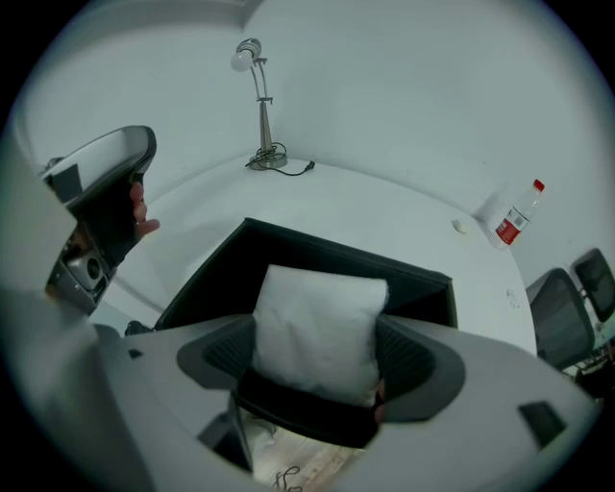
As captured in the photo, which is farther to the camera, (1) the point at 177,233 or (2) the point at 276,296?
(1) the point at 177,233

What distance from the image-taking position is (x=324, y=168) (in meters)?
0.498

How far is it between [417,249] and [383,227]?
8.1 cm

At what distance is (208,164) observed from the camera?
54.6 cm

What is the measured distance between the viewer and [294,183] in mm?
411

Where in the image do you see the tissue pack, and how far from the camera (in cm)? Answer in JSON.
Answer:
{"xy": [319, 330], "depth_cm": 7.2}

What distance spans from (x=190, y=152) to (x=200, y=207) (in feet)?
1.257

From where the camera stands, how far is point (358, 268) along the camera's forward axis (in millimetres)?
119

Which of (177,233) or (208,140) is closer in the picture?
(177,233)

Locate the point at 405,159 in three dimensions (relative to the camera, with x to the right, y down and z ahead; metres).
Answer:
(0.308, -0.277, 0.383)

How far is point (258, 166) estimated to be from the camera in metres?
0.477

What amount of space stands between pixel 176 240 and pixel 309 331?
0.347m

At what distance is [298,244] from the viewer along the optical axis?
0.130 m

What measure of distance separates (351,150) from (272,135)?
398mm

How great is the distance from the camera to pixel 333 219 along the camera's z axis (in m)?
0.298

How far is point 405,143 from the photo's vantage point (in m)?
0.354

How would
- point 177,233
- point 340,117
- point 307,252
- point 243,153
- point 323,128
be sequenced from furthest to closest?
1. point 243,153
2. point 323,128
3. point 340,117
4. point 177,233
5. point 307,252

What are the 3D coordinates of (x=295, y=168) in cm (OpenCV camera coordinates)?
(-5.8, -27.7, 49.6)

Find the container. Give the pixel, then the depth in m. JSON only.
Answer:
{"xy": [317, 258], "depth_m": 0.131}
